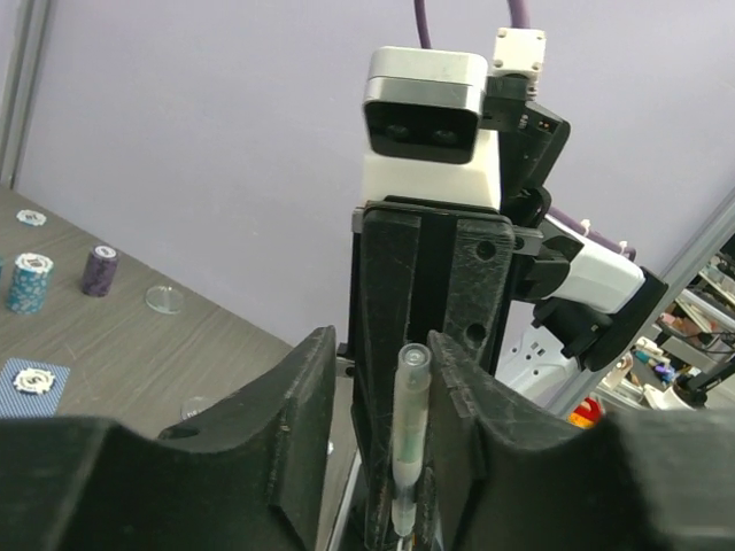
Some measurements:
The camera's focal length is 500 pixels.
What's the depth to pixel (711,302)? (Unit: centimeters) 82.9 cm
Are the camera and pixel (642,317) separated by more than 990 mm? No
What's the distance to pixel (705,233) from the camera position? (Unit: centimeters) 68.5 cm
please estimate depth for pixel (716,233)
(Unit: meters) 0.680 m
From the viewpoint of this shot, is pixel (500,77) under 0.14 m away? No
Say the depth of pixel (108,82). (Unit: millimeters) 780 mm
